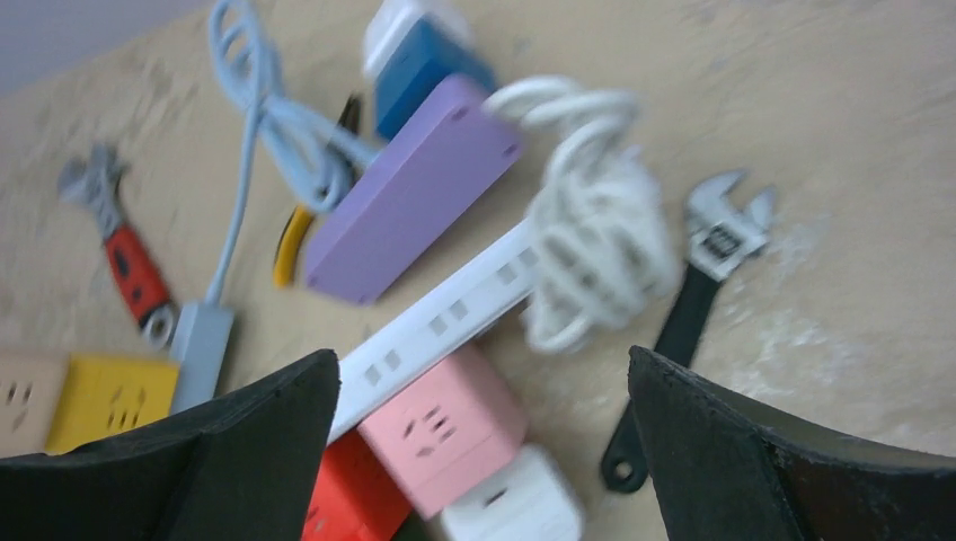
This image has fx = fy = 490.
Q: Reading the image from its right edge, does the plug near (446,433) come later than the yellow block near (117,388)?
A: no
Q: Filling the blank in 'the yellow block near (117,388) is to the ___ of the white power strip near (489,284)', which word makes it false, right or left?
A: right
